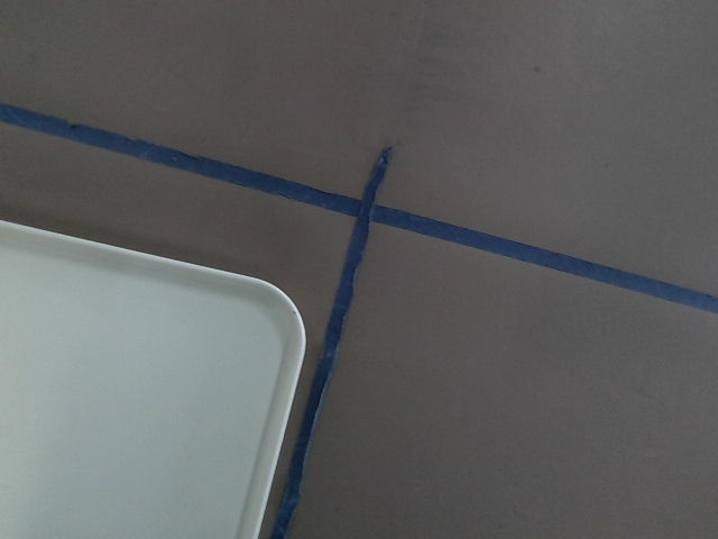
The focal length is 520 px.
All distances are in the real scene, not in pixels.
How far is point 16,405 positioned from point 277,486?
14.2 centimetres

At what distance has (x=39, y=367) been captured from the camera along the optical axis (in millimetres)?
271

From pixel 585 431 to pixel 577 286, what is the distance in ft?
0.280

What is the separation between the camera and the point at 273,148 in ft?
0.962

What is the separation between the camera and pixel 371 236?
11.72 inches

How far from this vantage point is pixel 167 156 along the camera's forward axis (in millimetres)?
286

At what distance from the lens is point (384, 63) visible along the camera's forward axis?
0.995ft

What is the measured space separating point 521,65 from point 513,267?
12.2cm

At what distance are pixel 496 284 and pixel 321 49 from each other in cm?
16.9

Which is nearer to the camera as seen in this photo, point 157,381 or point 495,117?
point 157,381

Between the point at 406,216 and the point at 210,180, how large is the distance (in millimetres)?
112

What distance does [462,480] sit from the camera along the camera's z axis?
29.7cm

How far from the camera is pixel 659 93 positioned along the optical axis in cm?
32.4

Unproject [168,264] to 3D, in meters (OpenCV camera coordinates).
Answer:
(-0.100, -0.004, 0.275)

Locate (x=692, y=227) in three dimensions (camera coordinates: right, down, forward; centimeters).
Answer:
(20.6, -2.8, 32.2)

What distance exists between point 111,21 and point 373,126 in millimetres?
155

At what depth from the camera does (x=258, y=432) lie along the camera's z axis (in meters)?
0.281

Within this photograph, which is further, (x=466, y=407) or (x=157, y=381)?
(x=466, y=407)

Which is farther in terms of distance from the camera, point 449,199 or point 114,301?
point 449,199

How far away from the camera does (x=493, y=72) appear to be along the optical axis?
1.021ft

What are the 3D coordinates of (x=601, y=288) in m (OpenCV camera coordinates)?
(0.145, 0.009, 0.313)
